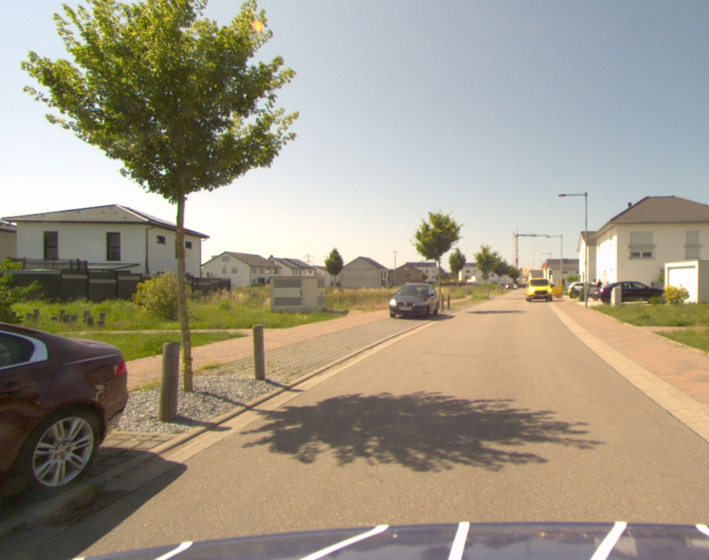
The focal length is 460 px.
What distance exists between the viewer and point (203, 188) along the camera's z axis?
7.38m

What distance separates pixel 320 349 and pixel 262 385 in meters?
3.94

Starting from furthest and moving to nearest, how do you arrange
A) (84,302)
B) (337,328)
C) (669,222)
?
(669,222), (84,302), (337,328)

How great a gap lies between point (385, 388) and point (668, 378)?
460 centimetres

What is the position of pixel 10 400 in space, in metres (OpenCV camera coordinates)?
(-2.24, 0.83, 3.79)

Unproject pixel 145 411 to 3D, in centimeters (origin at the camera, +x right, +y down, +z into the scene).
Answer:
(-248, 166, 654)

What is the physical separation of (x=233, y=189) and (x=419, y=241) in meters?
18.0

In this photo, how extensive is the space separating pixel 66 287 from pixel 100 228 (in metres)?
16.4

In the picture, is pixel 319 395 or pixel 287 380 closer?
pixel 319 395

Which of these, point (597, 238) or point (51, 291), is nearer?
point (51, 291)

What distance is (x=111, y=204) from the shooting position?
45.6 metres

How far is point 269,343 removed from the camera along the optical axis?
13073mm

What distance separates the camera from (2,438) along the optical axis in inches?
144

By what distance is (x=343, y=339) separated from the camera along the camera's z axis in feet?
45.5

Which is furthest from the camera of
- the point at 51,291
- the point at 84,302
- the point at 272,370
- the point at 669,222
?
the point at 669,222

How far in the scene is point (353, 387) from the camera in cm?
775

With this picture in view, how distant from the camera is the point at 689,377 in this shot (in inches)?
253

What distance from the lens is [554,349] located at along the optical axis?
10075mm

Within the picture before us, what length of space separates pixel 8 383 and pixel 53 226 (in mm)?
43078

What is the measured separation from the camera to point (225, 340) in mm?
13145

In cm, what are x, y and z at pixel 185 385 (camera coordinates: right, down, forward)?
(-213, 142, 686)

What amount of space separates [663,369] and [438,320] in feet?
42.0
